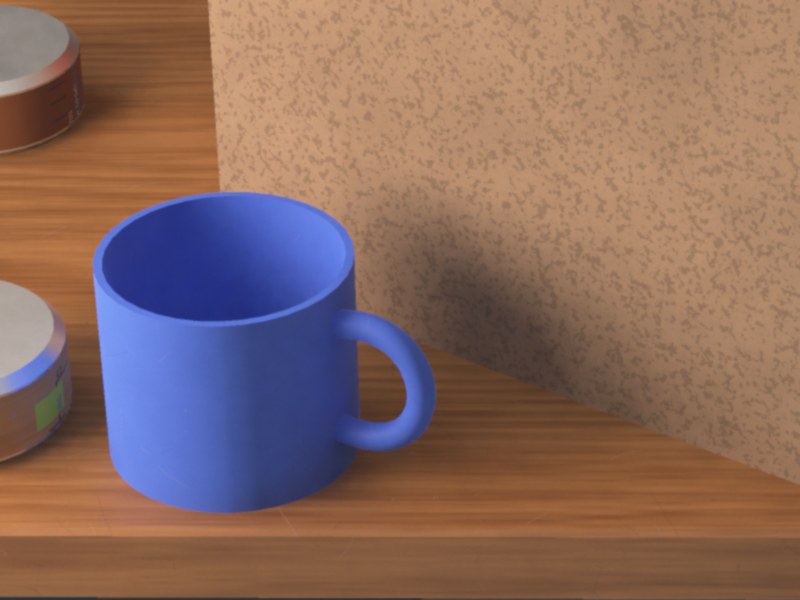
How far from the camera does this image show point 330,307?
37.45 inches

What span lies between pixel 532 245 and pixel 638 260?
0.04 m

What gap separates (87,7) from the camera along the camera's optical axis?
131.4cm

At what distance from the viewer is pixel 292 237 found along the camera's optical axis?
1008 millimetres

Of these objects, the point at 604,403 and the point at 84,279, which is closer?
the point at 604,403

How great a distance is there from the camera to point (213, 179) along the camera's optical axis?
1.17 m

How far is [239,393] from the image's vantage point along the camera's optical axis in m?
0.95

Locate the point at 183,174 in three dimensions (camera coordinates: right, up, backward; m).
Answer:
(-0.091, 0.053, -1.176)

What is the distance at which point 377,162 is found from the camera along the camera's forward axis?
3.388ft

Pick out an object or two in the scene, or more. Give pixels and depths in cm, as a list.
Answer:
- mug (247,377): 94.4 cm

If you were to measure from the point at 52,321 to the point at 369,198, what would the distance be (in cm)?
12.6

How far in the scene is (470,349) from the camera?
1.05m

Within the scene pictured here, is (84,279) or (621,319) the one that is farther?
(84,279)

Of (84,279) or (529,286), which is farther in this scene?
(84,279)

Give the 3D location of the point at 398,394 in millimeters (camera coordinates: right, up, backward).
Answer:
(-1, -35, -1033)

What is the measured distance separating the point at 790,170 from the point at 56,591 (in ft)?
0.96

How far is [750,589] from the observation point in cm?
96.9

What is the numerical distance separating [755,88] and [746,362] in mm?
106
